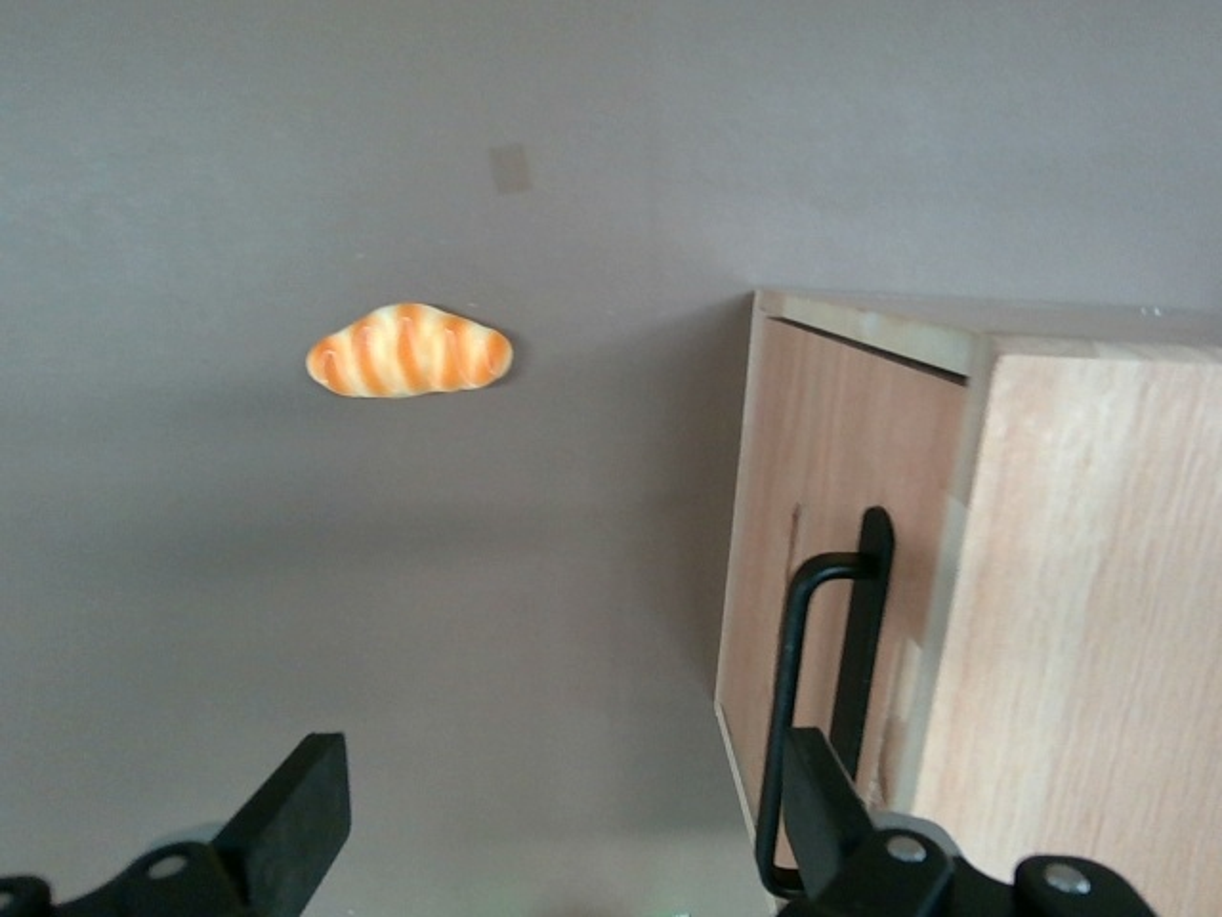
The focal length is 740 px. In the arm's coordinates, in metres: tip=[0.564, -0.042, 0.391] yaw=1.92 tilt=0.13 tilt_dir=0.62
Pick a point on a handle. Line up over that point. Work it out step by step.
Handle: at (867, 568)
Spot straight below the gripper: (578, 388)
Error right in the picture ≈ 0.116 m
Error up in the picture ≈ -0.025 m
Picture right, in the arm's axes = (cos(yaw), sin(yaw)) = (cos(1.92), sin(1.92)) = (-0.342, 0.940)
Picture up, in the arm's axes = (-sin(yaw), cos(yaw)) = (-0.940, -0.342)
Move = error right × picture right + error up × picture up = 0.116 × (-0.342, 0.940) + (-0.025) × (-0.940, -0.342) = (-0.016, 0.118) m
Goal = tip + move = (0.564, -0.042) + (-0.016, 0.118) = (0.548, 0.076) m
Length of the move = √((-0.016)² + 0.118²) = 0.119 m
Lined up before moving (within 0.02 m)? 0.119 ≥ 0.02, so no
